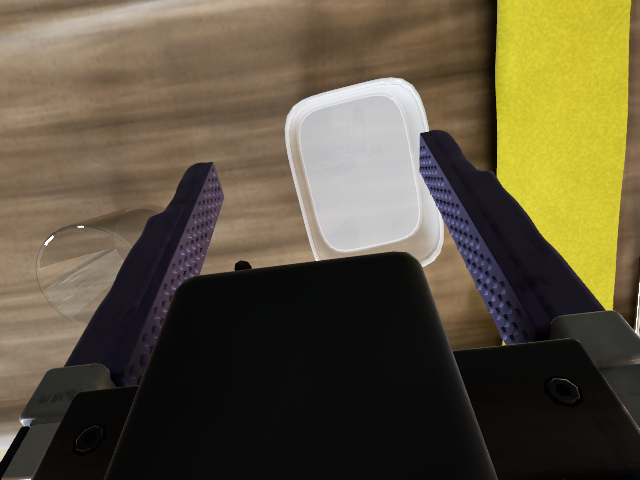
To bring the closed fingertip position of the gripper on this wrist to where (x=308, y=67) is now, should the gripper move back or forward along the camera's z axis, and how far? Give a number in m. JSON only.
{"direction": "forward", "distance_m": 0.156}

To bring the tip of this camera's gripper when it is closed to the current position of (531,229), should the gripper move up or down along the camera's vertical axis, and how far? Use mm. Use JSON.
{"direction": "down", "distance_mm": 27}

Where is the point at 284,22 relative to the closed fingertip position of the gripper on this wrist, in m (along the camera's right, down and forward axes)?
(-0.026, -0.136, 0.147)

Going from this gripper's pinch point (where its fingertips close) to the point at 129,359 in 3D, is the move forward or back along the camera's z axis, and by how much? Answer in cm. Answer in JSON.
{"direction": "back", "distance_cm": 8.0}

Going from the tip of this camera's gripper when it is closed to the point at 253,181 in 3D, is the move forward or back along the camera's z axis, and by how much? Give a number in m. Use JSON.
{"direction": "forward", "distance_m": 0.182}

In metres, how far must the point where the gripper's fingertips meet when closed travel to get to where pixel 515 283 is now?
0.097

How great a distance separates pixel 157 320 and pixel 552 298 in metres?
0.088

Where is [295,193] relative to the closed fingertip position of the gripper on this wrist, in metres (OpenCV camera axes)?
(-0.020, -0.010, 0.184)

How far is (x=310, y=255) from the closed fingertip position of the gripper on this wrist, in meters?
0.204

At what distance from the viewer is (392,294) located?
0.147 ft

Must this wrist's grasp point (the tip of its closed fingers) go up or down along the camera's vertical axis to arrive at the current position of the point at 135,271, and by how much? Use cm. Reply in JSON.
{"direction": "down", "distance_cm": 3.8}

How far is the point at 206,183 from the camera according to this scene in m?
0.151

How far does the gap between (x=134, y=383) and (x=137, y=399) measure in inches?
2.15

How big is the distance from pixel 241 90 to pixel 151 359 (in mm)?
317

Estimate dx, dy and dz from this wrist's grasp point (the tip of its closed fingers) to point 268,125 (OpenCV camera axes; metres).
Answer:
(-0.041, -0.063, 0.169)

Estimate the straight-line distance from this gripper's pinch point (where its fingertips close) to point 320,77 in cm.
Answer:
18.6

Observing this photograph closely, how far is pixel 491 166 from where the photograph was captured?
340 millimetres

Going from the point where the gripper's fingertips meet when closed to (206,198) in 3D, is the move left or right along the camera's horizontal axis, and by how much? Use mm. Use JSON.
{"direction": "left", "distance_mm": 40}

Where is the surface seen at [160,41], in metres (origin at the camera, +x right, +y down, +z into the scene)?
(-0.123, -0.154, 0.319)

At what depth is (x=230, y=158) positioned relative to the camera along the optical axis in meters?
0.343
